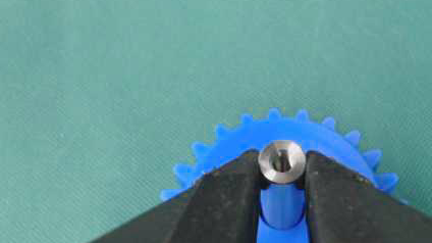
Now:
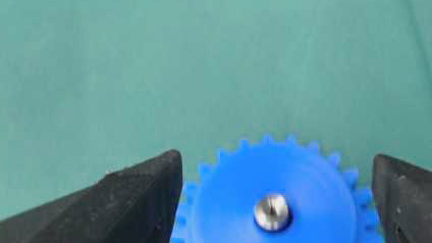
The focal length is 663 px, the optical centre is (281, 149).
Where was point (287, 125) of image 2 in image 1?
[297, 96]
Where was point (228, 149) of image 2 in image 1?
[228, 124]
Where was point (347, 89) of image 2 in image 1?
[366, 55]
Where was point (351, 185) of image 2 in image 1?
[372, 166]
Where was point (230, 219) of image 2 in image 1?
hidden
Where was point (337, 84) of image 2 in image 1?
[354, 49]
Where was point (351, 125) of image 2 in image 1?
[369, 96]
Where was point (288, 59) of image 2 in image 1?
[298, 20]
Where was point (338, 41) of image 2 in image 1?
out of view
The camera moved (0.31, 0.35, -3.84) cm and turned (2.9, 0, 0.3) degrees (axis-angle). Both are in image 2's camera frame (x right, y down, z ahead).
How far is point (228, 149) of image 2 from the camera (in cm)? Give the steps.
In image 1: (228, 124)
Lens distortion: small
Without the rotation = (228, 124) rotated by (-2.9, 0, -0.3) degrees = (228, 158)
Disparity in y = 158 − 149 = 9 px, too small to triangulate
Estimated depth ≈ 29.0 cm
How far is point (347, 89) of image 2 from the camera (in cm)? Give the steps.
In image 1: (366, 55)
Lens distortion: small
Without the rotation = (366, 55) rotated by (-2.9, 0, -0.3) degrees = (365, 89)
Disparity in x = 365 − 347 = 18 px
Pixels from centre = 365 − 281 = 84 px
Depth = (focal length × move right − pixels from centre × move ahead) / disparity = (663 × 0.31 − 84 × (-3.84)) / 18 = (205.53 − (-322.56)) / 18 = 528.09 / 18 = 29.3 cm
